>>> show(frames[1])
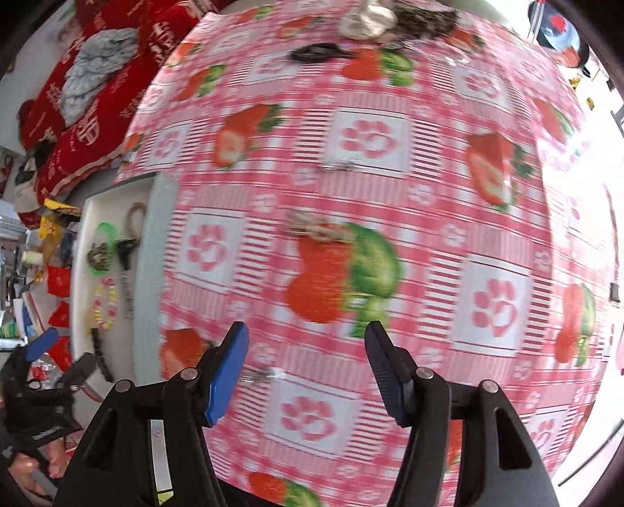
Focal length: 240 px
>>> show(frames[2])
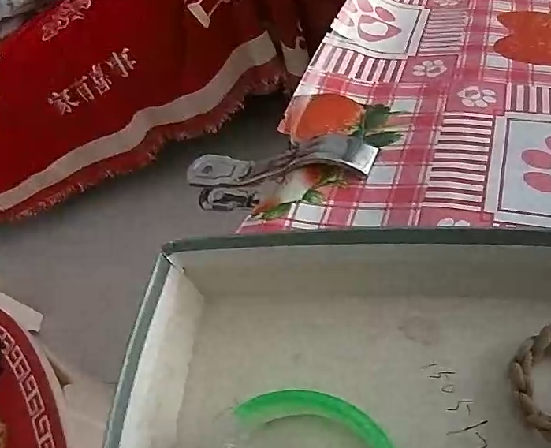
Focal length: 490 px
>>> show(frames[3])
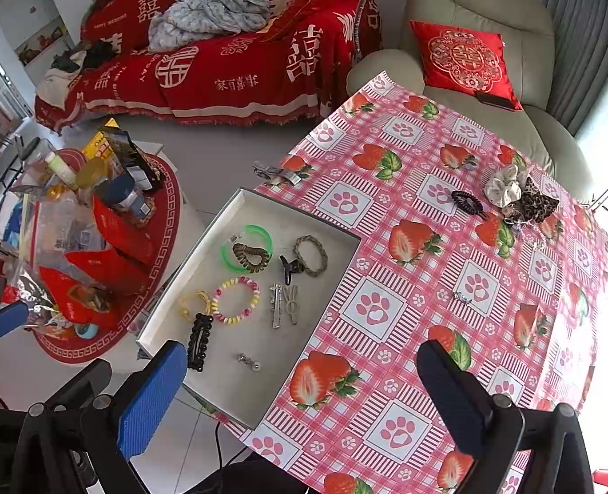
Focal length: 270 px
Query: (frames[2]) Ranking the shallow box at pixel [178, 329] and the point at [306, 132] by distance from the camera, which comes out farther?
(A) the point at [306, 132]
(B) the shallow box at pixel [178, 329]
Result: (A) the point at [306, 132]
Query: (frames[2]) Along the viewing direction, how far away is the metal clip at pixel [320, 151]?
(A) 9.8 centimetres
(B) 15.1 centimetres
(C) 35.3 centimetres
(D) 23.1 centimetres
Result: (D) 23.1 centimetres
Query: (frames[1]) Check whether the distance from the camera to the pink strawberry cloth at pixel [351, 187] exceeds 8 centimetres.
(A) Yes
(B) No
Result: (A) Yes
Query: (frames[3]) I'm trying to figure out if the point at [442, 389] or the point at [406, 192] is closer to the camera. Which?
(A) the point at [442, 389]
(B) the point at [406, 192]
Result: (A) the point at [442, 389]
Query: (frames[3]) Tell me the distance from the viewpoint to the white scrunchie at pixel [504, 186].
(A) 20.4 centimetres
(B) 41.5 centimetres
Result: (B) 41.5 centimetres
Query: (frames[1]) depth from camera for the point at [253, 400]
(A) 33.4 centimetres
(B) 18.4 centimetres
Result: (B) 18.4 centimetres
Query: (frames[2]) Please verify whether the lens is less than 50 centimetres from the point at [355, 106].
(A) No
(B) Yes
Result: (B) Yes
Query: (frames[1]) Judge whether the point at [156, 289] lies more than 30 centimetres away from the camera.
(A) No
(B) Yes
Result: (A) No
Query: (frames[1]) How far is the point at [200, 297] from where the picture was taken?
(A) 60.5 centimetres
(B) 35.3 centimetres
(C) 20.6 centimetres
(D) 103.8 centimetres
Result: (C) 20.6 centimetres
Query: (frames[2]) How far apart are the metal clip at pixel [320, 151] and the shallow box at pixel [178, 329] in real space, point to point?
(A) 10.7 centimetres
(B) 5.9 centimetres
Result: (A) 10.7 centimetres
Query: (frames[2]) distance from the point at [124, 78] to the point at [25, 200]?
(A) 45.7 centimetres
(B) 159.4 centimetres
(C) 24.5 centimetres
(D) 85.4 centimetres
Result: (A) 45.7 centimetres
